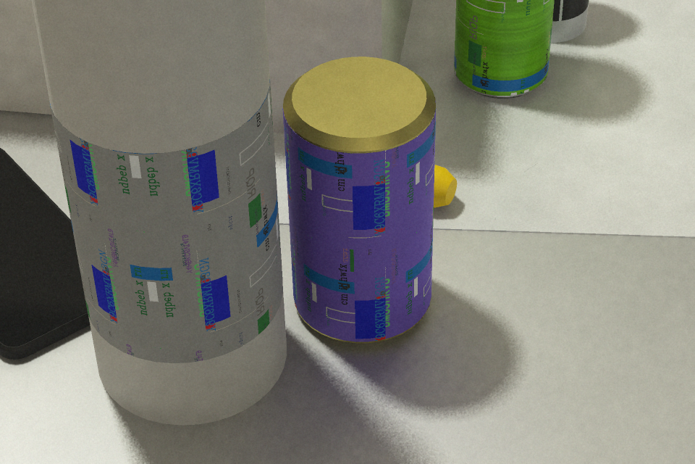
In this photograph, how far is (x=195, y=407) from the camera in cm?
68.8

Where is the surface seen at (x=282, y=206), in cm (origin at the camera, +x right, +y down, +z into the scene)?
(-3.3, -1.3, 80.4)

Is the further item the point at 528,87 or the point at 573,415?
the point at 528,87

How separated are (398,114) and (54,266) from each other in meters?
0.204

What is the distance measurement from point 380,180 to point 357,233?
0.101 feet

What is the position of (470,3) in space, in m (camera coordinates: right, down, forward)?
(0.066, -0.121, 0.833)

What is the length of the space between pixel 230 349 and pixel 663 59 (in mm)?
353

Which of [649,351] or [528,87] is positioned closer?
[649,351]

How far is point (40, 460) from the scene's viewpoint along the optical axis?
0.682 meters

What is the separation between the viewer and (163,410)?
690 millimetres

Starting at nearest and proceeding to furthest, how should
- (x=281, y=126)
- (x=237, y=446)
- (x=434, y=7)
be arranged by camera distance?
(x=237, y=446), (x=281, y=126), (x=434, y=7)

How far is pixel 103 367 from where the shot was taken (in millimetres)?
699

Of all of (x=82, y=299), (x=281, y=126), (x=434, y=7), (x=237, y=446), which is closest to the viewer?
(x=237, y=446)

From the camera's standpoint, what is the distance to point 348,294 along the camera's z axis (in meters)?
0.706

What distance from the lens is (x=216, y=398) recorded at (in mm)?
688

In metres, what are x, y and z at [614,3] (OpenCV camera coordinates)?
(0.160, -0.136, 0.937)

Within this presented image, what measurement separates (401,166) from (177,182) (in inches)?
4.19

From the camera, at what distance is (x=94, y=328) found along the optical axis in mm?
686

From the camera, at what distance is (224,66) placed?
580mm

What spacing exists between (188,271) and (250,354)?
66mm

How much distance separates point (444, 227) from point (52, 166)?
21.3cm

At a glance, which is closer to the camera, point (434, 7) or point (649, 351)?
point (649, 351)

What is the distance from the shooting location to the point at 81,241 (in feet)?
2.126
